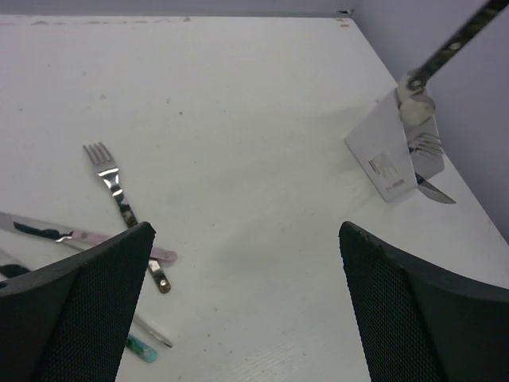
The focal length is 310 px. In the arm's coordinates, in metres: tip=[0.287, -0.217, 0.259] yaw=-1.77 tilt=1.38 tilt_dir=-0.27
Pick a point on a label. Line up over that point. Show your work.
Label: pixel (384, 167)
Spot straight below the gripper: (175, 318)
Gap right in the picture ≈ 0.309 m
Gap up in the picture ≈ 0.246 m
Picture right, in the arm's axes = (cos(yaw), sin(yaw)) = (cos(-1.77), sin(-1.77)) = (-0.198, -0.980)
Picture up, in the arm's axes = (-sin(yaw), cos(yaw)) = (0.980, -0.198)
Move = gap right × picture right + gap up × picture up = 0.309 × (-0.198, -0.980) + 0.246 × (0.980, -0.198) = (0.180, -0.352) m
New position = tip + move = (0.287, -0.217) + (0.180, -0.352) = (0.467, -0.569) m
Length of the move = √(0.180² + (-0.352)²) = 0.395 m
Lined up before moving (within 0.02 m)? 0.395 ≥ 0.02, so no
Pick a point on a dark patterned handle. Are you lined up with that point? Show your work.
Dark patterned handle: pixel (457, 40)
Spot straight below the gripper: (175, 318)
Gap right in the picture ≈ 0.192 m
Gap up in the picture ≈ 0.208 m
Picture right, in the arm's axes = (cos(yaw), sin(yaw)) = (cos(-1.77), sin(-1.77)) = (-0.198, -0.980)
Picture up, in the arm's axes = (-sin(yaw), cos(yaw)) = (0.980, -0.198)
Move = gap right × picture right + gap up × picture up = 0.192 × (-0.198, -0.980) + 0.208 × (0.980, -0.198) = (0.166, -0.229) m
New position = tip + move = (0.287, -0.217) + (0.166, -0.229) = (0.453, -0.446) m
Length of the move = √(0.166² + (-0.229)²) = 0.283 m
Lined up (within 0.02 m)? 0.283 ≥ 0.02, so no
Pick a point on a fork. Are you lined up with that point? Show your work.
Fork: pixel (111, 179)
Spot straight below the gripper: (175, 318)
Gap right in the picture ≈ -0.098 m
Gap up in the picture ≈ 0.152 m
Picture right, in the arm's axes = (cos(yaw), sin(yaw)) = (cos(-1.77), sin(-1.77)) = (-0.198, -0.980)
Picture up, in the arm's axes = (-sin(yaw), cos(yaw)) = (0.980, -0.198)
Move = gap right × picture right + gap up × picture up = -0.098 × (-0.198, -0.980) + 0.152 × (0.980, -0.198) = (0.168, 0.066) m
New position = tip + move = (0.287, -0.217) + (0.168, 0.066) = (0.455, -0.151) m
Length of the move = √(0.168² + 0.066²) = 0.180 m
Lined up (within 0.02 m)? 0.180 ≥ 0.02, so no
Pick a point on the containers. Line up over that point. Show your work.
Containers: pixel (390, 151)
Spot straight below the gripper: (175, 318)
Gap right in the picture ≈ 0.299 m
Gap up in the picture ≈ 0.256 m
Picture right, in the arm's axes = (cos(yaw), sin(yaw)) = (cos(-1.77), sin(-1.77)) = (-0.198, -0.980)
Picture up, in the arm's axes = (-sin(yaw), cos(yaw)) = (0.980, -0.198)
Move = gap right × picture right + gap up × picture up = 0.299 × (-0.198, -0.980) + 0.256 × (0.980, -0.198) = (0.192, -0.344) m
New position = tip + move = (0.287, -0.217) + (0.192, -0.344) = (0.479, -0.561) m
Length of the move = √(0.192² + (-0.344)²) = 0.394 m
Lined up before moving (within 0.02 m)? 0.394 ≥ 0.02, so no
